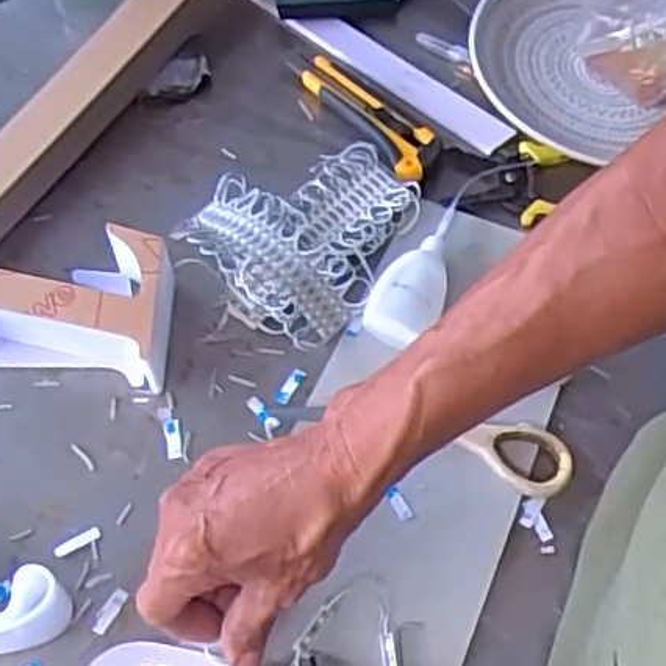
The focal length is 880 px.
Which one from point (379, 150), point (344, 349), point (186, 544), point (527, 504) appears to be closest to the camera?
point (186, 544)

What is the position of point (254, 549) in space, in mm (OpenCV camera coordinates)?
(-35, 96, 388)

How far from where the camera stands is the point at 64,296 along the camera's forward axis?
526 mm

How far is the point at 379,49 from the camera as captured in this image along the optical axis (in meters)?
0.693

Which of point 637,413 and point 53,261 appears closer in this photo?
point 637,413

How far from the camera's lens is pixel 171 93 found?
2.193ft

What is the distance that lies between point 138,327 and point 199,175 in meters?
0.152

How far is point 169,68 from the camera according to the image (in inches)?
26.75

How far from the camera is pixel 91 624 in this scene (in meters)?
0.469

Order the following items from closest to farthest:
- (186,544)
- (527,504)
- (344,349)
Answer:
(186,544)
(527,504)
(344,349)

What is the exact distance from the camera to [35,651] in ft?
1.514

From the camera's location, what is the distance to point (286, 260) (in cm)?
55.3

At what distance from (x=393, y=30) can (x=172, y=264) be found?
28.5 cm

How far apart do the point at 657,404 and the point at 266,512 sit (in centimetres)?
28.1

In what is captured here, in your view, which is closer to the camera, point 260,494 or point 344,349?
point 260,494

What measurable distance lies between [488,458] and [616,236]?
7.14 inches

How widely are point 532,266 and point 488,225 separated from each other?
23.8 centimetres

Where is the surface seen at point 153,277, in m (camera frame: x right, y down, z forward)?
(-0.108, -0.034, 0.537)

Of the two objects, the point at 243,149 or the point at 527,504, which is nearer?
the point at 527,504

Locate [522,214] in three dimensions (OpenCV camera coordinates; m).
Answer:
(0.132, -0.082, 0.608)

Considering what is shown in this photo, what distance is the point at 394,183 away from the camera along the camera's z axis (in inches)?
24.03

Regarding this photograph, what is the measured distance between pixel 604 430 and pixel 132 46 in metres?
0.432

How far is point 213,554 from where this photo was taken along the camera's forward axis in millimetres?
387
